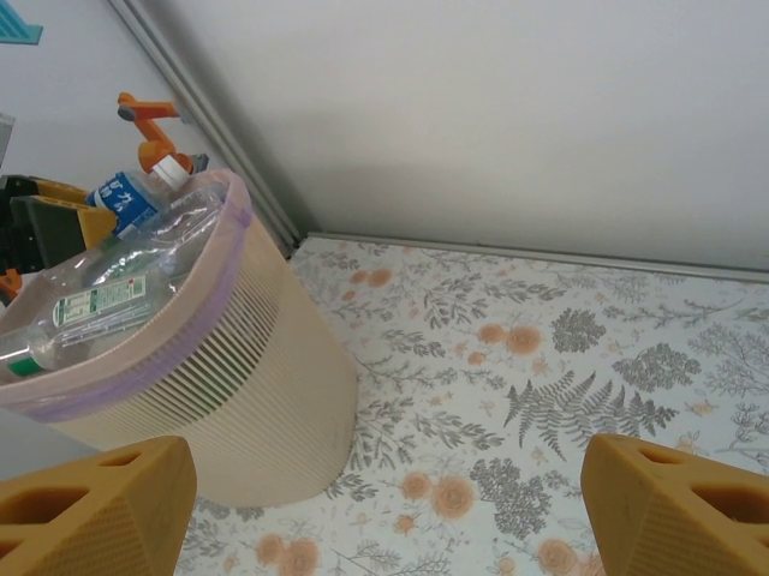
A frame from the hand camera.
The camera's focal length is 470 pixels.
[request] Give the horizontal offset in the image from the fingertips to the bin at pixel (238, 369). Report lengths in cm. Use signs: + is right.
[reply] -12.4
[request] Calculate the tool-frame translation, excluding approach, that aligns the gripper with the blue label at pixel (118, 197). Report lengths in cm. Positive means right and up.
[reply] -25.1, -4.7
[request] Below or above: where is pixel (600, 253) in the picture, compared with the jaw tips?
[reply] above
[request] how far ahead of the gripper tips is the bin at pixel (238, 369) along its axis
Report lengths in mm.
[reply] 257
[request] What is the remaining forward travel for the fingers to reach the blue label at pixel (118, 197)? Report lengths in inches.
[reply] 14.3
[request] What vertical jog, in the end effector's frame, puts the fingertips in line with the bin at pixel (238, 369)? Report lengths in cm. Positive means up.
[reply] -16.6
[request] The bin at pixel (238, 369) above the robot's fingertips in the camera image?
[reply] yes
